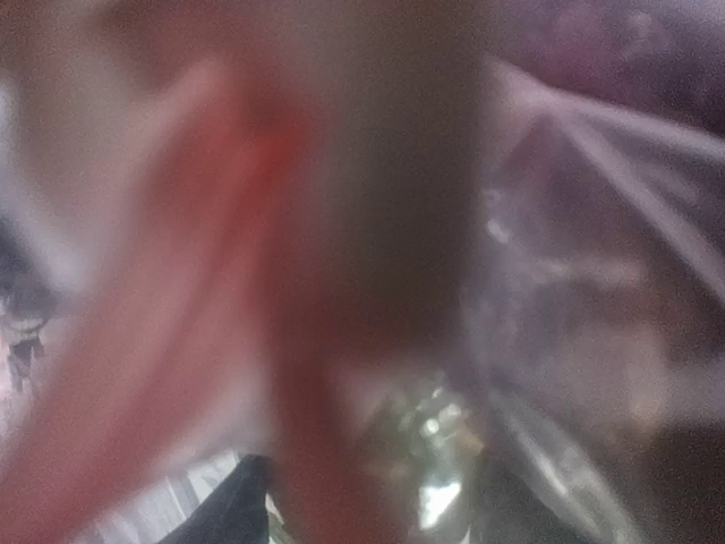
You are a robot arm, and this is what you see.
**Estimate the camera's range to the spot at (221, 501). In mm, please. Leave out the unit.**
66

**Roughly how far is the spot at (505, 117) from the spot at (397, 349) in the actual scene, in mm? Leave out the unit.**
82

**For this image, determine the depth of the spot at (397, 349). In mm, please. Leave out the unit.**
122

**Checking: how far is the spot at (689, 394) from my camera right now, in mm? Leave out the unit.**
77

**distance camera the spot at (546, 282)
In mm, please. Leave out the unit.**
104

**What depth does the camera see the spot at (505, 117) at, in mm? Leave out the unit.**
111

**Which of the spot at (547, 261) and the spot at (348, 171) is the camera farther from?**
spot at (348, 171)

